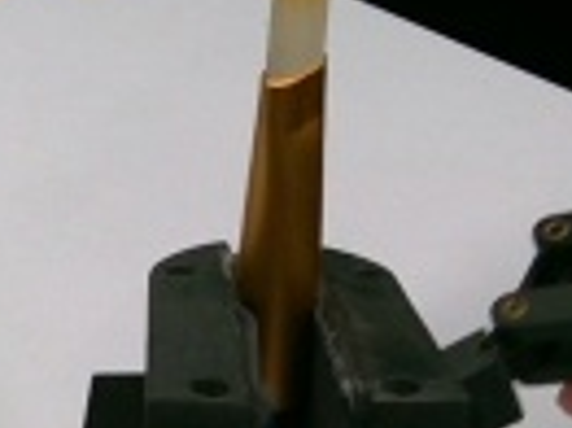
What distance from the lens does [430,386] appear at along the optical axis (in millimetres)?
82

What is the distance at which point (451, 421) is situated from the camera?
0.263ft

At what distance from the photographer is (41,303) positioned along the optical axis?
0.320 metres

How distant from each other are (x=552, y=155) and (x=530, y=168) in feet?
0.060

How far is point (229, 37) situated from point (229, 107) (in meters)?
0.065

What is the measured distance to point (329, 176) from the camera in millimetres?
407

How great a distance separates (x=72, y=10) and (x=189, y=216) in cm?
16.6

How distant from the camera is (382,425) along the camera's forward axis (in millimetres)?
80

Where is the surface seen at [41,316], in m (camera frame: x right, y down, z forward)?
(-0.083, 0.035, 0.315)

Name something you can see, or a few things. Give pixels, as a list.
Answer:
- paintbrush (281, 176)

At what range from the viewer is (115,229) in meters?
0.357

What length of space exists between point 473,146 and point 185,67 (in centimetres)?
13.9

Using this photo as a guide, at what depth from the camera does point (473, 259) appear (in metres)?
0.378

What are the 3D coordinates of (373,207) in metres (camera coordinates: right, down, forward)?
(0.035, -0.002, 0.395)

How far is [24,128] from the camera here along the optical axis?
39.7cm
